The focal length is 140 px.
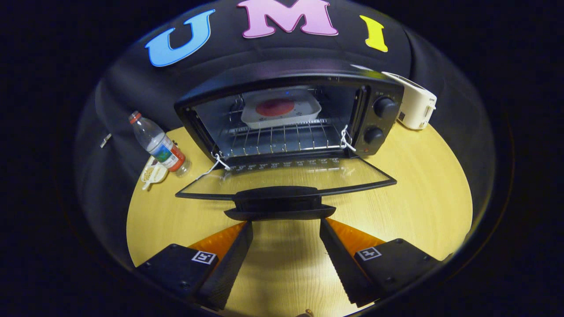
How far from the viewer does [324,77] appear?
0.415 feet

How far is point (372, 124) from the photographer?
180 mm

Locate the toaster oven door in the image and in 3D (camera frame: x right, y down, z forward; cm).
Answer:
[286,178], at (0.1, 3.6, 24.8)

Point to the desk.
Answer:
(423,193)

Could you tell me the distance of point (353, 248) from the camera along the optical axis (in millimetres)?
74

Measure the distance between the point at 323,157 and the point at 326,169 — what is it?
0.03m

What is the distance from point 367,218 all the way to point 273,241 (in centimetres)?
15.9

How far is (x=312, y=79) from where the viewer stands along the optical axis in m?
0.13

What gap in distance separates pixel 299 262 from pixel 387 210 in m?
0.18

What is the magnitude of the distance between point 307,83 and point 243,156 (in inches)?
7.20

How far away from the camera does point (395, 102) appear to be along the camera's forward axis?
13.6cm

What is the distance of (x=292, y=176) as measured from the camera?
0.819ft

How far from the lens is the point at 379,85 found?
125 millimetres

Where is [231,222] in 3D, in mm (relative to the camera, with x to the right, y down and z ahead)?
(-93, 120, 207)

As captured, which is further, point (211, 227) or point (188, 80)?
point (188, 80)

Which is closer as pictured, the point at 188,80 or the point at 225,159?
the point at 225,159

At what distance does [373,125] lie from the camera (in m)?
0.18

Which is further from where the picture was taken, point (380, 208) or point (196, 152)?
point (196, 152)

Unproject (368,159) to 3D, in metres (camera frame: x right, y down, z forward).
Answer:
(0.173, -0.003, 0.264)
